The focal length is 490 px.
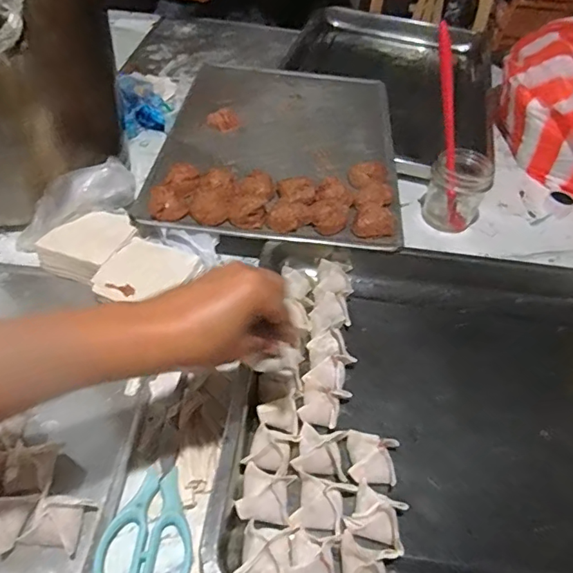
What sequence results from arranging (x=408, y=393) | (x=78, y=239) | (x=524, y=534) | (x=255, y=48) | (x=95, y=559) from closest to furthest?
(x=95, y=559) < (x=524, y=534) < (x=408, y=393) < (x=78, y=239) < (x=255, y=48)

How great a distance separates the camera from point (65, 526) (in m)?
0.368

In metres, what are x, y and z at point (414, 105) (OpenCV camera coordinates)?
(0.293, -0.413, 1.123)

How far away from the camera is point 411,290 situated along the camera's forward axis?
60.4cm

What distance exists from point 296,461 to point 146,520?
0.129 m

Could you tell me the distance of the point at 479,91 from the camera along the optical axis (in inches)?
41.58

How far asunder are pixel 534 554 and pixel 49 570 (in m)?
0.384

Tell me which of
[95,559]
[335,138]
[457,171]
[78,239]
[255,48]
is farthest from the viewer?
[255,48]

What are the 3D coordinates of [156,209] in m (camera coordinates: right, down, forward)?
(-0.151, -0.090, 0.575)

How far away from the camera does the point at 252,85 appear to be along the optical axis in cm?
85.3

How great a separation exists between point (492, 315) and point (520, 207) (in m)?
0.251

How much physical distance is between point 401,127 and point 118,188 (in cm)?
75.1

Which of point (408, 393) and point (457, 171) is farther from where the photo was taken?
point (457, 171)

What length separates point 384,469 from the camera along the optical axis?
419mm

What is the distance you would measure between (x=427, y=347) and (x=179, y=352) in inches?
13.19

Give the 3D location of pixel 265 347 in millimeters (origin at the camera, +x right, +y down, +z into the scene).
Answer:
(-16, 46, 371)

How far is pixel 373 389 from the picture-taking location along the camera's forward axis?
1.669ft

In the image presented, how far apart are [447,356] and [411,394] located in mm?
72

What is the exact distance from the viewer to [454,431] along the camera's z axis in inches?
19.08

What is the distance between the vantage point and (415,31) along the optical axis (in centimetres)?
123.3

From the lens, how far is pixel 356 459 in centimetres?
42.9

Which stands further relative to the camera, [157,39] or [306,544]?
[157,39]

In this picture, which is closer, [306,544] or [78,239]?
[306,544]
